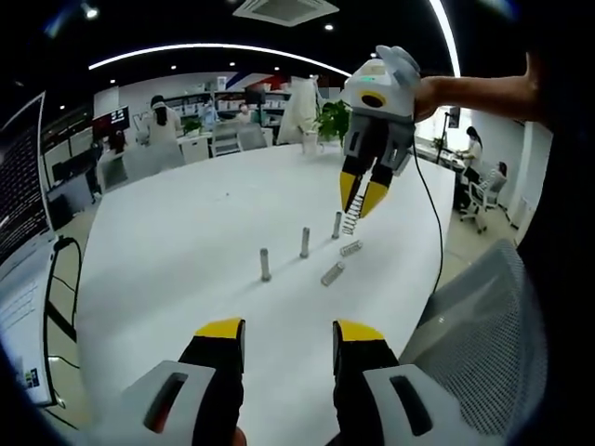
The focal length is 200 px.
In terms of distance from the camera, by what margin does the point at (460,229) exceed the point at (173,267)? Reply in plain English.
Answer: Close to 1722 mm.
How far back from the lens is the point at (180,103)? Reply in plain English.
Answer: Estimated at 3817 mm.
For this image, determine the depth of the point at (328,315). Reply in plain English.
Answer: The camera is 254 mm from the point at (328,315).
I want to know how far the point at (270,156) is from the camera. Reply in plain English.
Answer: Roughly 1042 mm from the viewpoint.
Estimate depth: the point at (204,256). Reply in plain English.
Answer: Roughly 347 mm from the viewpoint.
Tell me the distance between the camera and the point at (455,297). Reply in plain English.
Answer: I'd estimate 219 mm.
Calculate the distance from the point at (455,297) to the point at (204,256). Reply in plain English.
Answer: Estimated: 448 mm.
